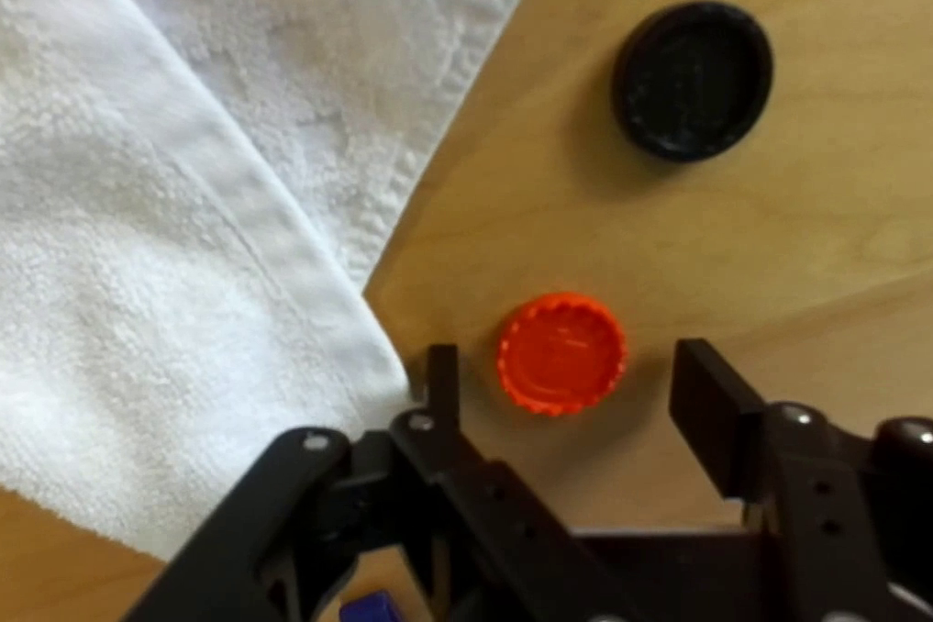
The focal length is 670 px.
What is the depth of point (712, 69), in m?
0.132
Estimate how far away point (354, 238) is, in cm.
14.4
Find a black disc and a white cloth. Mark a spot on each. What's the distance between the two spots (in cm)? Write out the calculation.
Black disc: pixel (694, 82), depth ≈ 13.4 cm
White cloth: pixel (135, 192), depth ≈ 12.8 cm
Offset in the image plane ≈ 11.1 cm
Depth offset = 13.4 − 12.8 = 0.6 cm
Distance = √(offset in the image plane² + depth offset²) = √(11.1² + 0.6²) = 11.1 cm
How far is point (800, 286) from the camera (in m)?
0.163
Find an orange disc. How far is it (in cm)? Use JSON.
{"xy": [561, 355], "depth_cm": 16.2}
